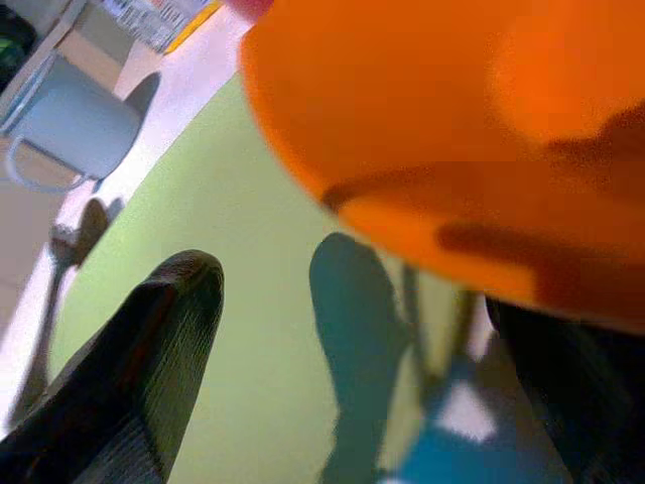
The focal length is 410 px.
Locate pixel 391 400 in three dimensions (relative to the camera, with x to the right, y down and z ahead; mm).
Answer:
(16, 39, 96)

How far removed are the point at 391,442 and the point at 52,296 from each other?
0.963 ft

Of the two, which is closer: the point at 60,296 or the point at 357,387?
the point at 357,387

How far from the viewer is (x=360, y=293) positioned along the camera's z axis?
11.4cm

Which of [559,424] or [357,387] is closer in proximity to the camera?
[559,424]

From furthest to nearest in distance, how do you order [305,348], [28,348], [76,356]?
[28,348], [305,348], [76,356]

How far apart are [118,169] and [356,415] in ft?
1.023

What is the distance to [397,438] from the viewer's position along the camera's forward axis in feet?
0.302

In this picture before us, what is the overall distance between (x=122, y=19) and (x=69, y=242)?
0.199 metres

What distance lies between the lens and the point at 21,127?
0.298 meters

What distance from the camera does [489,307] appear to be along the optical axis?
8.8cm

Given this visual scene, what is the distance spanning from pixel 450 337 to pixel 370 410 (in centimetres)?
2.6

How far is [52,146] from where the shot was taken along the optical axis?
0.313 metres

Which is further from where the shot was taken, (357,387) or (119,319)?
(357,387)

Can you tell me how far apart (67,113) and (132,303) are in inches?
12.28

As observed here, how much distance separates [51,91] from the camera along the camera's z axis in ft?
1.020

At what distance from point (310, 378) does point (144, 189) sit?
7.24 inches

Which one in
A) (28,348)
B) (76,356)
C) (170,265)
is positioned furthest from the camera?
(28,348)

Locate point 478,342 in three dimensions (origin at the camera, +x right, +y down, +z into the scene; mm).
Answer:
(35, 24, 91)

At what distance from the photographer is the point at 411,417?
9.2cm

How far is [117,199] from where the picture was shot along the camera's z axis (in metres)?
0.308

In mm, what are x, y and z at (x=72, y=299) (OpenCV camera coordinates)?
(-150, 38, 243)

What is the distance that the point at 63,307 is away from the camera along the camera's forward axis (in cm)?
24.5
